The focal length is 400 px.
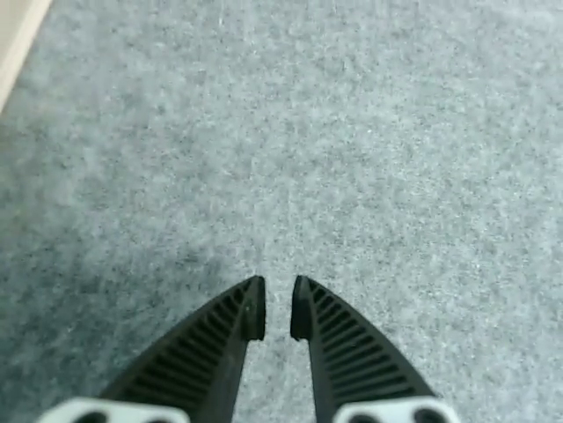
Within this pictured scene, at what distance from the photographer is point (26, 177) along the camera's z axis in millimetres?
159

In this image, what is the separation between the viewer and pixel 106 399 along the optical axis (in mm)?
76

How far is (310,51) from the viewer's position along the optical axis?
0.223 meters

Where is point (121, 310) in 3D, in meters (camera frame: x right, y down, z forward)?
(-0.062, 0.037, 0.148)

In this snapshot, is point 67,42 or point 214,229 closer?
point 214,229

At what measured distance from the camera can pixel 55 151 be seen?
166mm

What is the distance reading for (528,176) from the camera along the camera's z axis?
0.731 ft

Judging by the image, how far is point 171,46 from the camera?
202 millimetres

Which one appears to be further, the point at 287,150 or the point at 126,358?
the point at 287,150

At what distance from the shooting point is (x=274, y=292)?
16.4 cm

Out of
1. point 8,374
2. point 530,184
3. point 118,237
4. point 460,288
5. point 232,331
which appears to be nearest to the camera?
point 232,331

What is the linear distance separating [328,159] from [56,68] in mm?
133

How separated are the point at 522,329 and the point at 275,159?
138mm

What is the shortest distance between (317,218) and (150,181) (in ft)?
0.245

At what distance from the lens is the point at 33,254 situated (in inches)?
5.86

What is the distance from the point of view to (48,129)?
16.9 centimetres

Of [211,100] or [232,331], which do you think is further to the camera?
[211,100]

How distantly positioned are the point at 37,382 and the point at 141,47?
0.153 m

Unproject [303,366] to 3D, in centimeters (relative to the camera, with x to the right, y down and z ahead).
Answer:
(0.5, 6.0, 15.5)

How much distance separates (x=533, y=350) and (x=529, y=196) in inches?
3.24

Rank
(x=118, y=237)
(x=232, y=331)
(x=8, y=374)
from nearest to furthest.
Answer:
(x=232, y=331), (x=8, y=374), (x=118, y=237)

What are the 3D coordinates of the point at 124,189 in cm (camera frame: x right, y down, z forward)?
(-6.9, -0.9, 16.6)

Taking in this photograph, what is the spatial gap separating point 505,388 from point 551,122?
0.168 metres
